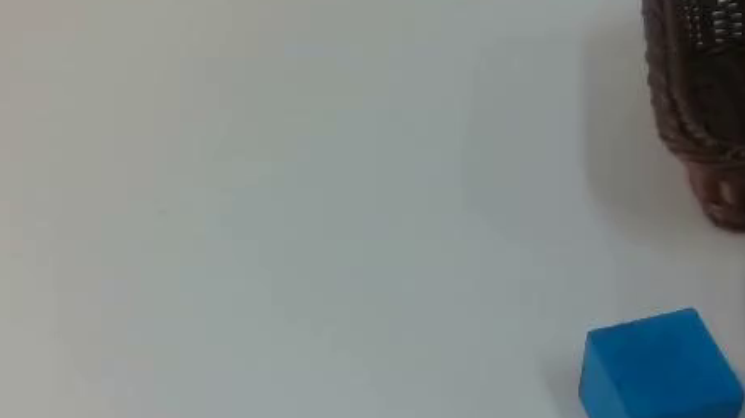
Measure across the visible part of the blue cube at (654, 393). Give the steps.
Real size ≈ 6.7 cm
Edge pixels: (586, 409), (734, 375)
Size in the image = √((734 - 586)² + (409 - 375)²) = 152 px
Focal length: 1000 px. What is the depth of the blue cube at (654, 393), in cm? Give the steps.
Distance from the camera = focal length · real size / size in the image = 1000 · 6.7 / 152 = 44.1 cm
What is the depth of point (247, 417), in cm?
48.2
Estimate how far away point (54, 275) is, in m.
0.555
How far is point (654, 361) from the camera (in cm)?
42.5
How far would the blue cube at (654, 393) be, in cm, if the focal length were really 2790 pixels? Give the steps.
Distance from the camera = focal length · real size / size in the image = 2790 · 6.7 / 152 = 123.0 cm
